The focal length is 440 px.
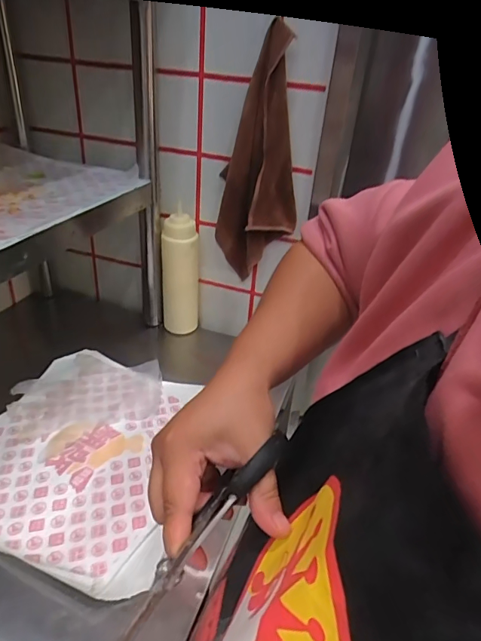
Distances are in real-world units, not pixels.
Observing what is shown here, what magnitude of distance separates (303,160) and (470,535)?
64.3cm

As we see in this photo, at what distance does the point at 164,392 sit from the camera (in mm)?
709

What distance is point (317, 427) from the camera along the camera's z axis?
11.58 inches

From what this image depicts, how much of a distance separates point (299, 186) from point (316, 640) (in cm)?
63.7

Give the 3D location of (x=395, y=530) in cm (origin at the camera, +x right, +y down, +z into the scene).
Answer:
(5.2, 7.1, 14.9)

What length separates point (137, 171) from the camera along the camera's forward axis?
0.749 m

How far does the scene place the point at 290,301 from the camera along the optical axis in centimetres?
35.5

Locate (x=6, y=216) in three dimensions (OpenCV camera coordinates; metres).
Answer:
(-0.294, -0.131, 0.553)

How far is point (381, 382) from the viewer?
25.3 cm

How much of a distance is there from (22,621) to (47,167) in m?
0.679

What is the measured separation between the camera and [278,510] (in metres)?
0.256

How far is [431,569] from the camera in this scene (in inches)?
5.29

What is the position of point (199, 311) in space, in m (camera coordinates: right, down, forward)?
(-0.082, -0.019, 0.878)

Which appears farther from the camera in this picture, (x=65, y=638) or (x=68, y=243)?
(x=68, y=243)

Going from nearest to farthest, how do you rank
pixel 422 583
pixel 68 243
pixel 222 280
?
1. pixel 422 583
2. pixel 68 243
3. pixel 222 280

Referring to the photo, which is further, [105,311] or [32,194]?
[105,311]

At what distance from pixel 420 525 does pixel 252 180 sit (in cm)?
64.3

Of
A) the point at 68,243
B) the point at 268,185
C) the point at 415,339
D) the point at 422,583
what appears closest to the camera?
the point at 422,583

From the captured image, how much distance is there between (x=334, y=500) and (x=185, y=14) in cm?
68.4

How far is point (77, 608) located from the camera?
17.71 inches

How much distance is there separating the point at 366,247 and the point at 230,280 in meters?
0.519

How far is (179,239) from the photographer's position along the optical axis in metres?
0.779

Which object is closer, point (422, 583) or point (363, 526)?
point (422, 583)
